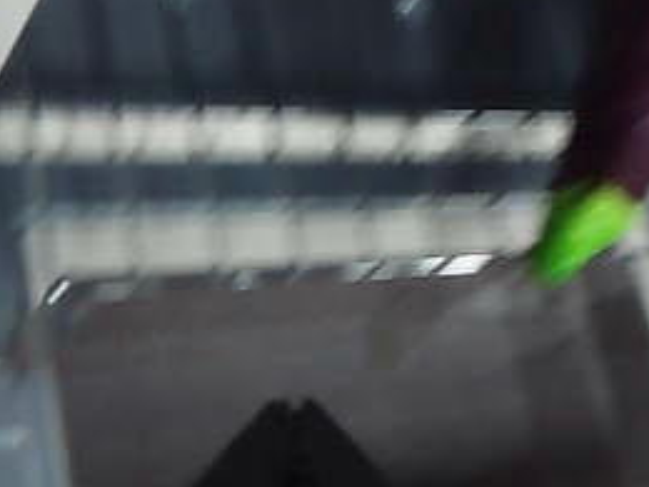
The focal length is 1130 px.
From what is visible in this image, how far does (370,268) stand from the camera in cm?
40.6

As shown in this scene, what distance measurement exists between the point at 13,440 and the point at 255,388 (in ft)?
0.351

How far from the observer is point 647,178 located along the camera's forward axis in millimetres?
334

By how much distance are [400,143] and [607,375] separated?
0.133m

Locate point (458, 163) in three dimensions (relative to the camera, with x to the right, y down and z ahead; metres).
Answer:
(0.046, -0.028, 0.394)

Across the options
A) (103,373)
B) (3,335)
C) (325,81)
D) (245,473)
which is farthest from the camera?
(325,81)

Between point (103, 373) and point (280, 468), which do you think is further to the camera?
point (103, 373)

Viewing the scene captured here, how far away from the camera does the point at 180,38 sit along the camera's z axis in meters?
0.359

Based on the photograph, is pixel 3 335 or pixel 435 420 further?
pixel 435 420

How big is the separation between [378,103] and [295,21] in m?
0.040

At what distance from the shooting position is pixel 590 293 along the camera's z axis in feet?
1.472

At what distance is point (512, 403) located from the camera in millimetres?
420

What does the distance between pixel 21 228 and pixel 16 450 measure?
61 millimetres

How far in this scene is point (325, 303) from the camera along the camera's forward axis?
397 mm

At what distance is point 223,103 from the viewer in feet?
1.173

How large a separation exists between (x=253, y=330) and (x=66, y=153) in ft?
0.312

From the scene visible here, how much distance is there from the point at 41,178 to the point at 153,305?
6.8 centimetres

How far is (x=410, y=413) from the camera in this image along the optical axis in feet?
1.304

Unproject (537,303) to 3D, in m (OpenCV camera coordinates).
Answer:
(0.082, 0.023, 0.442)

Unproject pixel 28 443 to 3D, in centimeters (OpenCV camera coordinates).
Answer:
(-7.4, 5.0, 28.3)

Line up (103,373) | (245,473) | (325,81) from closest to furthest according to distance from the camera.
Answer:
(245,473), (103,373), (325,81)

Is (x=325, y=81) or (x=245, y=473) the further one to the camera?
(x=325, y=81)

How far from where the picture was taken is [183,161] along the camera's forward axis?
0.342m
